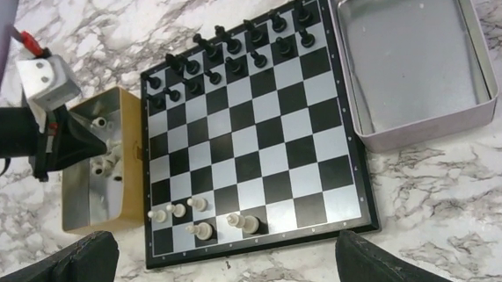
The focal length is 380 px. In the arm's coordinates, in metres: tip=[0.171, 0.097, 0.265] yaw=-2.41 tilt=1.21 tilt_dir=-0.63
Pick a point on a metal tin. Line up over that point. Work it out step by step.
Metal tin: at (420, 81)
Where the gripper would land: (365, 275)
Offset right in the picture: about 0.072 m
Offset up in the picture: about 0.181 m
Picture right, in the arm's axes = (cos(yaw), sin(yaw)) = (cos(-2.41), sin(-2.41)) = (-0.744, -0.668)
Picture up, in the arm's axes = (-sin(yaw), cos(yaw)) = (0.668, -0.744)
Move = offset right * picture right + offset up * picture up = 0.072 * (-0.744, -0.668) + 0.181 * (0.668, -0.744) = (0.067, -0.183) m
New position = tip + move = (0.171, 0.097) + (0.067, -0.183) = (0.238, -0.086) m
Length of the move = sqrt(0.067^2 + (-0.183)^2) = 0.195 m
Lined up before the move (within 0.02 m)? 0.195 >= 0.02, so no
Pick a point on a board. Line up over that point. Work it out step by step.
Board: at (255, 148)
Where the gripper would land: (365, 275)
Offset right in the picture: about -0.102 m
Offset up in the picture: about 0.143 m
Picture right, in the arm's axes = (cos(yaw), sin(yaw)) = (cos(-2.41), sin(-2.41)) = (-0.744, -0.668)
Picture up, in the arm's axes = (-sin(yaw), cos(yaw)) = (0.668, -0.744)
Move = offset right * picture right + offset up * picture up = -0.102 * (-0.744, -0.668) + 0.143 * (0.668, -0.744) = (0.171, -0.038) m
New position = tip + move = (0.171, 0.097) + (0.171, -0.038) = (0.342, 0.059) m
Length of the move = sqrt(0.171^2 + (-0.038)^2) = 0.175 m
Lined up before the move (within 0.02 m)? 0.175 >= 0.02, so no
